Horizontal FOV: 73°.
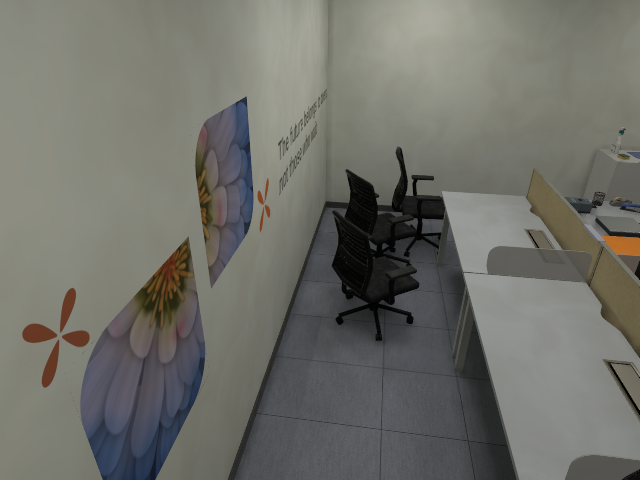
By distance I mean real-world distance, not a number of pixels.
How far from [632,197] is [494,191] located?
131.8cm

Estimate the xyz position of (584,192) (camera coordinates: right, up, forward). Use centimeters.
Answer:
(299.5, 53.8, 488.9)

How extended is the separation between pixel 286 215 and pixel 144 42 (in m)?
2.029

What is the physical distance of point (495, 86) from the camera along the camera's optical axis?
451.6cm

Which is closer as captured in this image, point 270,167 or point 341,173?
point 270,167

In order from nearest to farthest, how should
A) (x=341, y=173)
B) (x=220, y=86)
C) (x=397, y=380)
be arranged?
(x=220, y=86) < (x=397, y=380) < (x=341, y=173)

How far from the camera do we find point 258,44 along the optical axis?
2.159 m

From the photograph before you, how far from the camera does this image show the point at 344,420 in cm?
261.9

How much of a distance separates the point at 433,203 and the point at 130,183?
3.645 metres

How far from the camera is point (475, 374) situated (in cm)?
295.8

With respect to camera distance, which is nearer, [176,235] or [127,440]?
[127,440]

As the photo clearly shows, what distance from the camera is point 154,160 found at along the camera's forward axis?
125.4 cm

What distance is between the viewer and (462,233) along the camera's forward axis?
3.182 m

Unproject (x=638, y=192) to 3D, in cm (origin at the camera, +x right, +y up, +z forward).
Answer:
(321.1, 47.9, 435.3)

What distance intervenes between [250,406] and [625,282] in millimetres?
2159

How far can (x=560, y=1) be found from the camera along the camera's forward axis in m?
4.093

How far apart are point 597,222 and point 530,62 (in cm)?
195.4

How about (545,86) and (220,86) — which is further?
(545,86)

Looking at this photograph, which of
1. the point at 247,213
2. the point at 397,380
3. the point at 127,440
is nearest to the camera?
the point at 127,440

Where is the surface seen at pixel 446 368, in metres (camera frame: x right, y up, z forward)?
(0.881, -0.895, 3.006)

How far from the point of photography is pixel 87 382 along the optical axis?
1.026 m

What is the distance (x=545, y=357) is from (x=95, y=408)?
1.903m

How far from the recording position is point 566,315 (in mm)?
2333
